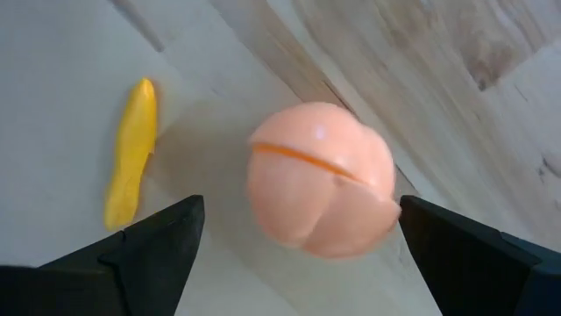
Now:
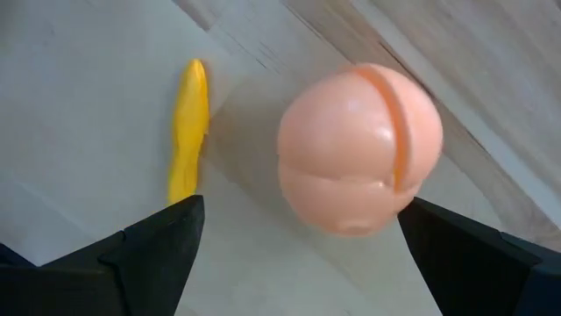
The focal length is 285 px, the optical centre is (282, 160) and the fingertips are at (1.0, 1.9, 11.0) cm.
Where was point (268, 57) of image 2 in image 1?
[221, 84]
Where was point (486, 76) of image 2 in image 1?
[414, 122]
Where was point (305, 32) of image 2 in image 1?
[257, 65]
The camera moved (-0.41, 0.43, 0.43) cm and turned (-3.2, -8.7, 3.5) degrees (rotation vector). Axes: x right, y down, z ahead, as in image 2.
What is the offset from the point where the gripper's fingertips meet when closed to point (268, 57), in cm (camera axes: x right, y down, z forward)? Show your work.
Same point in image 1: (221, 84)
Lens distortion: small
Corrected for the turn = (221, 84) rotated by (3.2, 8.7, -3.5) degrees = (260, 71)
Shift in y = 71 − 57 = 14 px
Pixels from centre = 71 − 160 = -89 px
Depth = (focal length × move down − pixels from centre × move ahead) / shift = (285 × 0.43 − (-89) × 0.43) / 14 = (122.55 − (-38.27)) / 14 = 160.82 / 14 = 11.5 cm
Right of the camera = (x − centre x) × depth / focal length = (268 − 282) × 11.5 / 285 = -0.6 cm
Down from the camera = (y − centre y) × depth / focal length = (57 − 160) × 11.5 / 285 = -4.2 cm
From the fingertips = (right, down, depth) − fingertips = (-0.6, -4.2, 11.5) − (1.0, 1.9, 11.0) = (-1.6, -6.1, 0.5) cm
If I closed now, would that point be between the fingertips? no
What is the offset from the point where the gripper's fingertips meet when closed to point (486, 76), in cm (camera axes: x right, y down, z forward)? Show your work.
Same point in image 1: (414, 122)
Lens distortion: small, but the point shifts too little to triangulate reliably
Estimated depth ≈ 10.5 cm
Right of the camera = (x − centre x) × depth / focal length = (486 − 282) × 10.5 / 285 = 7.5 cm
Down from the camera = (y − centre y) × depth / focal length = (76 − 160) × 10.5 / 285 = -3.1 cm
From the fingertips = (right, down, depth) − fingertips = (7.5, -3.1, 10.5) − (1.0, 1.9, 11.0) = (6.5, -5.0, -0.5) cm
If I closed now, would that point be between the fingertips? no
